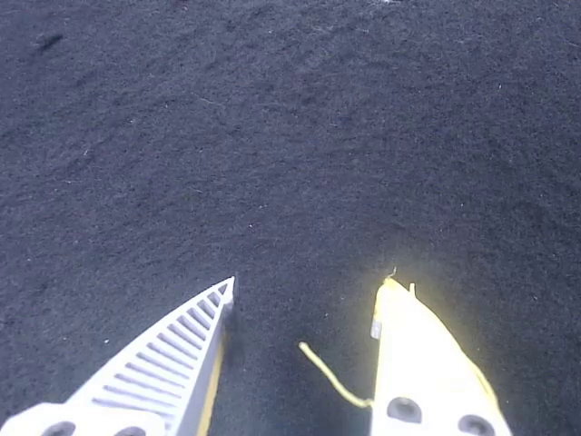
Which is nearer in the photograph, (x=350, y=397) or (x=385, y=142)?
(x=350, y=397)

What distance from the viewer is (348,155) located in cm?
20.3

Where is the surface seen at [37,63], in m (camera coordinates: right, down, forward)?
(-0.118, -0.073, 0.202)

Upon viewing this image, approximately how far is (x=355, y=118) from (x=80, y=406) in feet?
0.574

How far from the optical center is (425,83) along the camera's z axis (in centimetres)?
22.2

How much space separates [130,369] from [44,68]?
0.171 m

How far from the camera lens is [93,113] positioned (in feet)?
0.642

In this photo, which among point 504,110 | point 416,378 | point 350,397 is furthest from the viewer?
point 504,110

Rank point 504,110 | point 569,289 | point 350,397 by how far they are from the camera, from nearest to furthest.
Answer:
point 350,397 → point 569,289 → point 504,110

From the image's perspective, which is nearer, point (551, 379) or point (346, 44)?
point (551, 379)

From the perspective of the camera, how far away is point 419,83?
0.222 metres

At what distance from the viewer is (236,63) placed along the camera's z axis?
0.702 ft

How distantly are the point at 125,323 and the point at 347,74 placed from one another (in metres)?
0.162

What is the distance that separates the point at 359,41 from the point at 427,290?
0.138 m

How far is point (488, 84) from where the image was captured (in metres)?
0.226

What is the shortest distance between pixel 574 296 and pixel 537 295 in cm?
1.8

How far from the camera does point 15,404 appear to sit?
0.153 metres

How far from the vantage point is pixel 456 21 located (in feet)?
0.786

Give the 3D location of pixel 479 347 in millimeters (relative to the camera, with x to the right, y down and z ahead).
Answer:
(86, 58, 178)

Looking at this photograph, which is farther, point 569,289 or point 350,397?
point 569,289

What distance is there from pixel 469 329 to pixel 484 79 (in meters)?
0.136

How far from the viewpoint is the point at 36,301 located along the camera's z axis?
0.544ft

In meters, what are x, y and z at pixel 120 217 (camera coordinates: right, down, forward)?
(-0.070, 0.002, 0.180)
